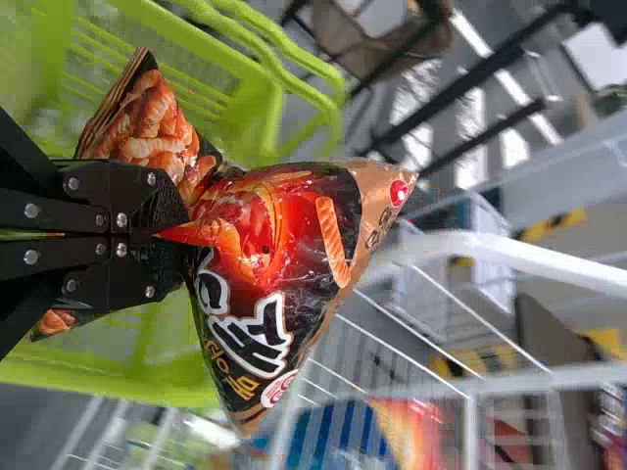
* **the spot at (433, 361) vs the spot at (64, 218) nearer camera:** The spot at (64, 218).
* **the spot at (513, 218) or the spot at (490, 245) farther away:** The spot at (513, 218).
* **farther target (the spot at (1, 351), the spot at (581, 173)):** The spot at (581, 173).
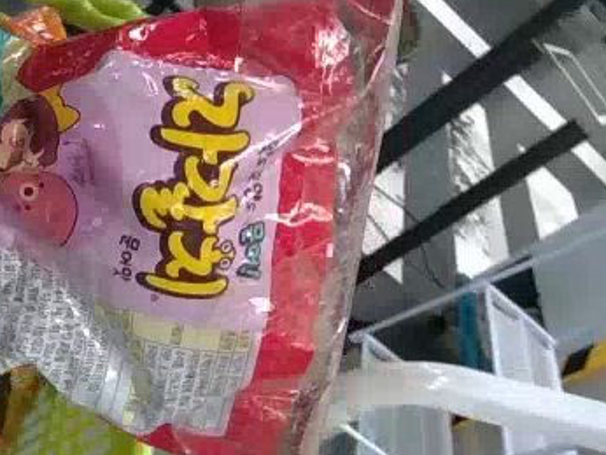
* **the spot at (443, 172) vs the spot at (591, 293) nearer camera:** The spot at (591, 293).
* **the spot at (368, 420) or the spot at (426, 349) farther away:** The spot at (426, 349).
* **farther target (the spot at (491, 315), the spot at (443, 156)):** The spot at (443, 156).
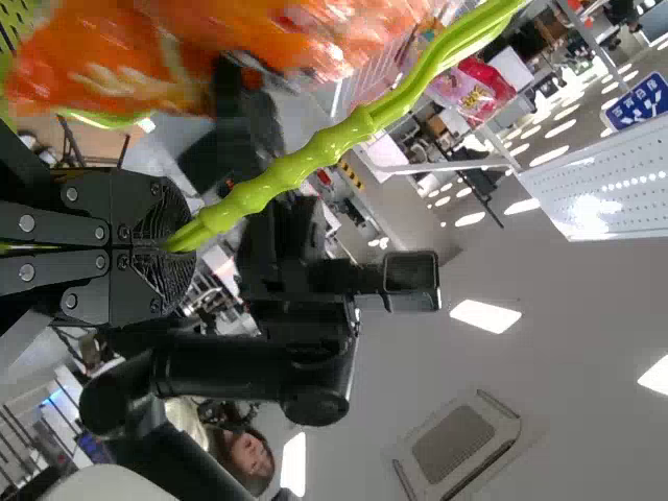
* **the spot at (567, 58) vs the spot at (61, 386) nearer camera:** The spot at (61, 386).
* **the spot at (389, 307) or the spot at (543, 479) farther away:** The spot at (543, 479).
* **farther target (the spot at (73, 153), the spot at (356, 456)):** The spot at (356, 456).
